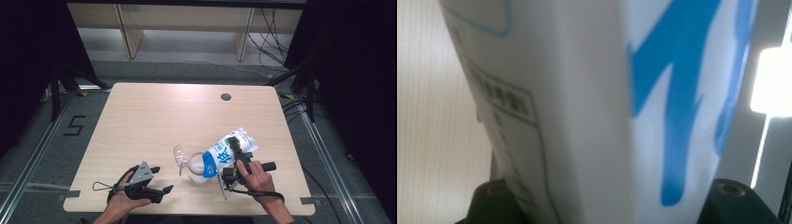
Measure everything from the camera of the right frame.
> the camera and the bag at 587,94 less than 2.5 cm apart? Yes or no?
No.
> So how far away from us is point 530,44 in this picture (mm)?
43
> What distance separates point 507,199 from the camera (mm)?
71
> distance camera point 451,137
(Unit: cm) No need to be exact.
34
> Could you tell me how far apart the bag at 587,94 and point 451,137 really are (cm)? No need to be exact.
34
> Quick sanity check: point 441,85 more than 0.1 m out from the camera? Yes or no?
Yes.
